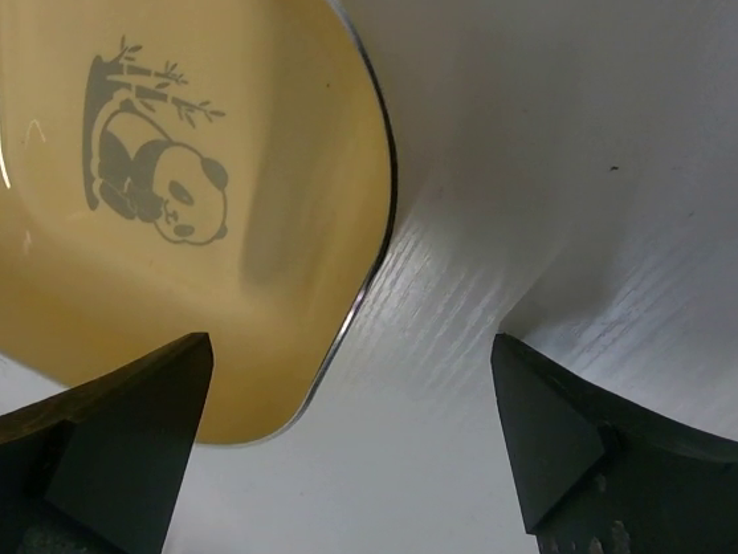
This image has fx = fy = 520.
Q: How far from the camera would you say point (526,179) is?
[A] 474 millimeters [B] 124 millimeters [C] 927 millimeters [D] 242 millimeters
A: B
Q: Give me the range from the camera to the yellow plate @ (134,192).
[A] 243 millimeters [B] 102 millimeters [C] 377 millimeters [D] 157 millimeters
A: D
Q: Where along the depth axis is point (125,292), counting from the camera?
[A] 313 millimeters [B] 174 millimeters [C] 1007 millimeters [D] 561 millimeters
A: B
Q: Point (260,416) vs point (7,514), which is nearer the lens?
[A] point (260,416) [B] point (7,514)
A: B
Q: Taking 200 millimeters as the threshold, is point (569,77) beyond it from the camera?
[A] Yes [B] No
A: B
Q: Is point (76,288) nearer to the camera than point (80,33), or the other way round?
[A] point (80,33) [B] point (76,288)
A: A
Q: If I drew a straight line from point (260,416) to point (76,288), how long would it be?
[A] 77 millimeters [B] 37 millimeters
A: A
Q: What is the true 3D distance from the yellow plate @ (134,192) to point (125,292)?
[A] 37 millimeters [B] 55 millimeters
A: A
